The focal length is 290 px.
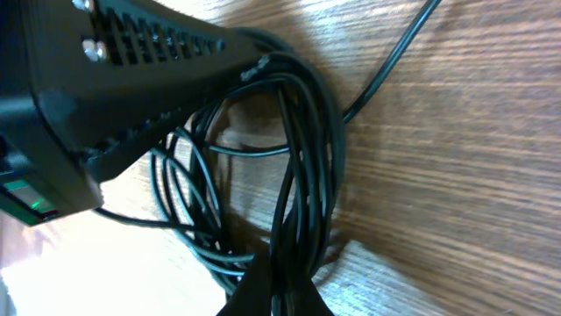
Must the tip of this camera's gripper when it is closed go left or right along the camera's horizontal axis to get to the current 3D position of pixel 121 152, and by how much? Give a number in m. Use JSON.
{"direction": "left", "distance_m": 0.056}

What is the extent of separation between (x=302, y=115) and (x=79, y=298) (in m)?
0.332

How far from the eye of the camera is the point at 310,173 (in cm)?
10.6

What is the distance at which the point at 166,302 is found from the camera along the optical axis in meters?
0.190

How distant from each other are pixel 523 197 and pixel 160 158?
0.168 metres

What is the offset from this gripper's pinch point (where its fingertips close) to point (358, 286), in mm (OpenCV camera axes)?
(31, 14, 12)

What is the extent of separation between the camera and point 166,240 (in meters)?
0.191

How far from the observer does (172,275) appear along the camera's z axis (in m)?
0.187

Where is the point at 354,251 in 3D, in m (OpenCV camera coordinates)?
(0.029, 0.036, 0.108)

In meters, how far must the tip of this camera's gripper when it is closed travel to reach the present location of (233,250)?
0.063

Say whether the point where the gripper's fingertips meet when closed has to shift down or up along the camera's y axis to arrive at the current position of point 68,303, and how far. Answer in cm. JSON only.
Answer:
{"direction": "down", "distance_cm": 13.0}

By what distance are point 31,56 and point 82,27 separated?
21 millimetres

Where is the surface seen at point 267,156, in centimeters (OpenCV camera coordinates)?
(-0.5, 0.0, 13.6)

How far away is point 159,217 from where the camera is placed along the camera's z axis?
0.199m

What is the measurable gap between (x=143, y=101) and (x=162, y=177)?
98 mm

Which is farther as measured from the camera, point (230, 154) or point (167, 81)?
point (230, 154)

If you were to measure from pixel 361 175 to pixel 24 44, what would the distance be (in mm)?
107

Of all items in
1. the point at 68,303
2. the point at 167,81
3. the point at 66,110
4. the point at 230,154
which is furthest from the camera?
the point at 68,303

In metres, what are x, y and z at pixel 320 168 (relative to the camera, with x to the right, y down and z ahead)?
(0.016, 0.004, 0.106)

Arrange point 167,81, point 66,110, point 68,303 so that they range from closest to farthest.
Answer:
point 66,110 → point 167,81 → point 68,303

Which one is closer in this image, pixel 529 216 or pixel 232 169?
pixel 529 216

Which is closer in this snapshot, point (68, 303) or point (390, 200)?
point (390, 200)

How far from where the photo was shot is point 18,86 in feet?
0.213

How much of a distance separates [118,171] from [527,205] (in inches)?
5.22

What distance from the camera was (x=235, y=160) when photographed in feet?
0.492

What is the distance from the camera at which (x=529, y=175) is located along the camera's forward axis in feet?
0.253

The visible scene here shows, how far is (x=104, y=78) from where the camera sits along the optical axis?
0.077 meters
